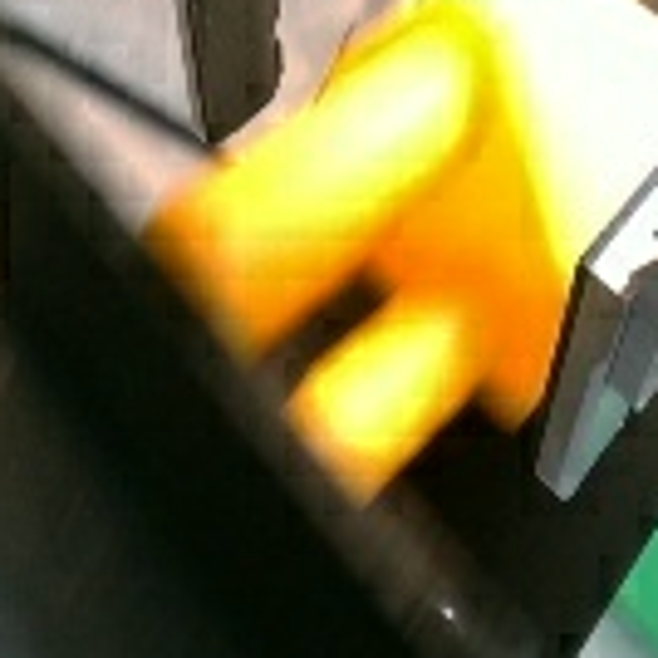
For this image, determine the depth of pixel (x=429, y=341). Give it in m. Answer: ~0.131 m
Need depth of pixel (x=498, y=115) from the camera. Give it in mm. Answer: ~132 mm
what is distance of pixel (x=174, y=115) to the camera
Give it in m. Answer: ~0.416 m
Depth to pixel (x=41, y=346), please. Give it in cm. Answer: ~14.8 cm
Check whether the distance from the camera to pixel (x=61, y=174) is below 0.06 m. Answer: no
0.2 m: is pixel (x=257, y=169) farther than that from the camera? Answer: no
